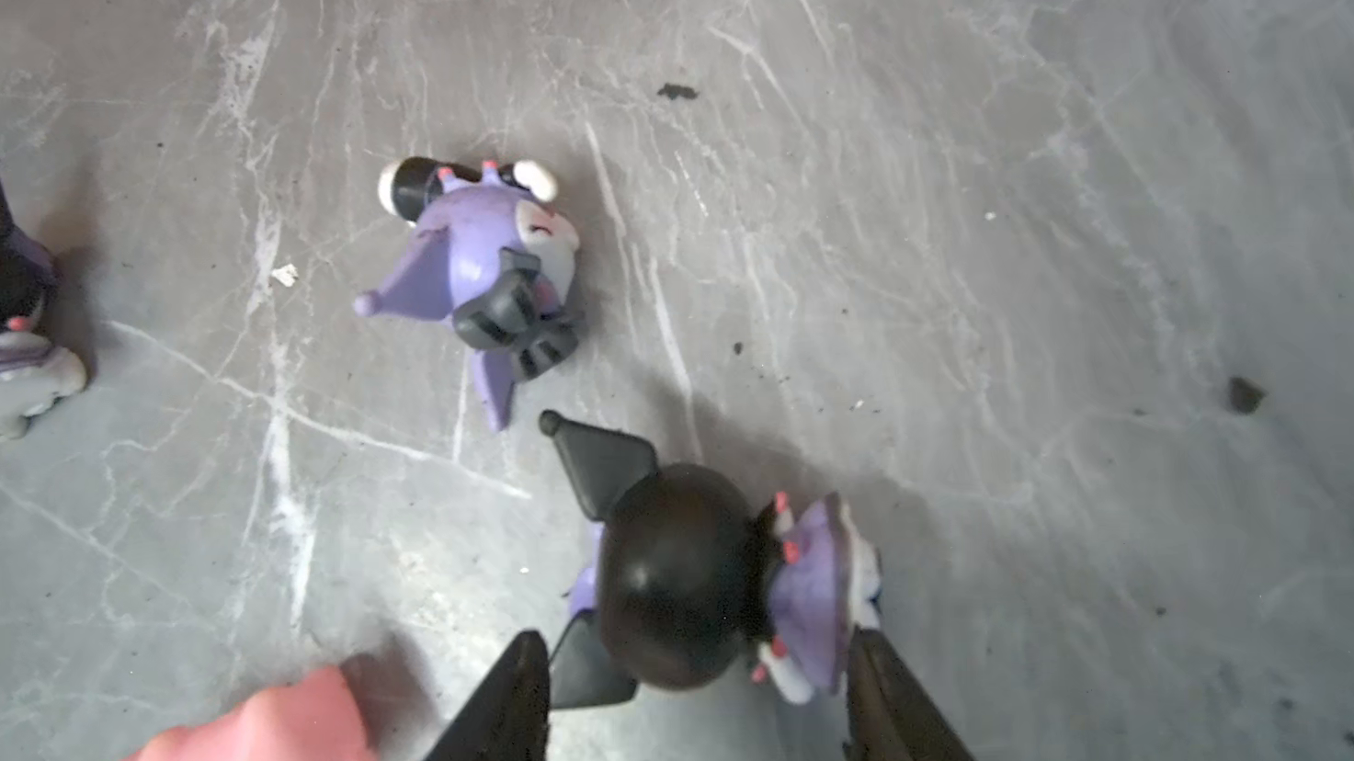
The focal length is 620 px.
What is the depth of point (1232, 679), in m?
0.12
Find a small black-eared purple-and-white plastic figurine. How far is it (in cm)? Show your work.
Location: (708, 584)
Edge pixels: (595, 558), (876, 552)
Apparent size = sqrt((876 - 595)^2 + (558 - 552)^2) = 281 px
True size: about 5.1 cm
Depth = focal length * true size / apparent size = 620 * 5.1 / 281 = 11.3 cm
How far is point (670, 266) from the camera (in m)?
0.15
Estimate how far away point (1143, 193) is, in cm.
14.2
